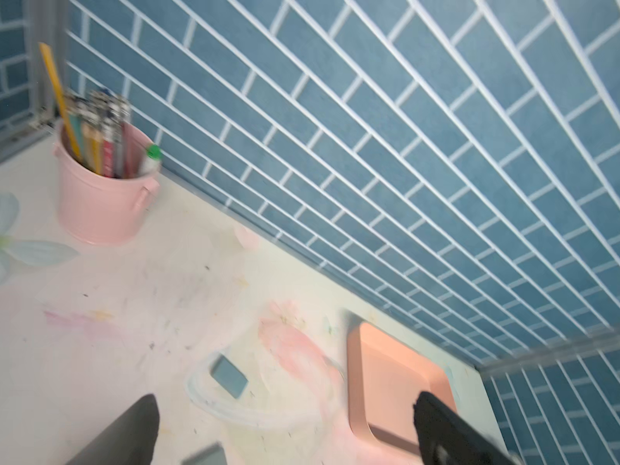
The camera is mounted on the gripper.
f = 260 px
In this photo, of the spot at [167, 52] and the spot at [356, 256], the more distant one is the spot at [356, 256].
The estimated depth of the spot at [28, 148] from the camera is 32.2 cm.
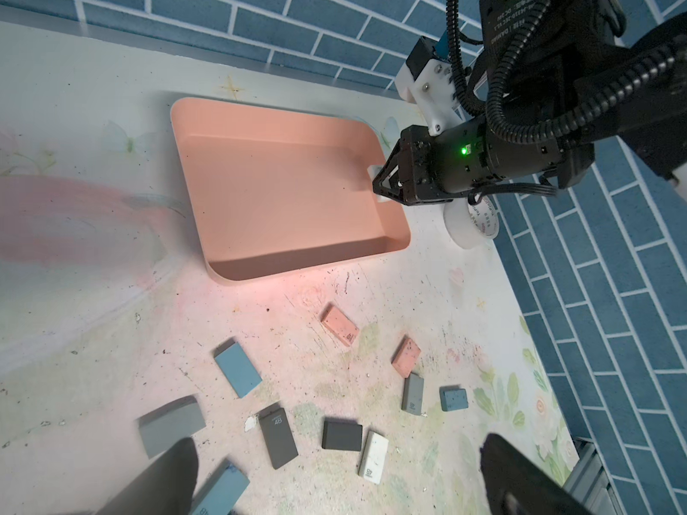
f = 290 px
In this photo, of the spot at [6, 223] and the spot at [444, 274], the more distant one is the spot at [444, 274].
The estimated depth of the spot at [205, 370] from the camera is 26.2 cm.
